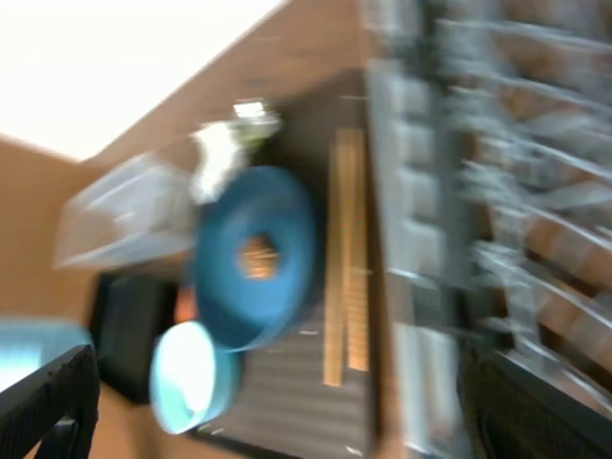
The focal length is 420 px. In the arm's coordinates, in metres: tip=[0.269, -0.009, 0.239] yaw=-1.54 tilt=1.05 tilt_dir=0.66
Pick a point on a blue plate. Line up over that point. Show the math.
Blue plate: pixel (250, 307)
Where the gripper would land: (566, 377)
Error right in the picture ≈ -0.305 m
Error up in the picture ≈ 0.076 m
Picture right, in the arm's axes = (cos(yaw), sin(yaw)) = (cos(-1.54), sin(-1.54)) = (0.031, -1.000)
Picture up, in the arm's axes = (-sin(yaw), cos(yaw)) = (1.000, 0.031)
Move = error right * picture right + error up * picture up = -0.305 * (0.031, -1.000) + 0.076 * (1.000, 0.031) = (0.067, 0.307) m
Goal = tip + move = (0.269, -0.009) + (0.067, 0.307) = (0.336, 0.298) m
Distance to move = sqrt(0.067^2 + 0.307^2) = 0.314 m
Lined up before moving (within 0.02 m)? 0.314 >= 0.02, so no
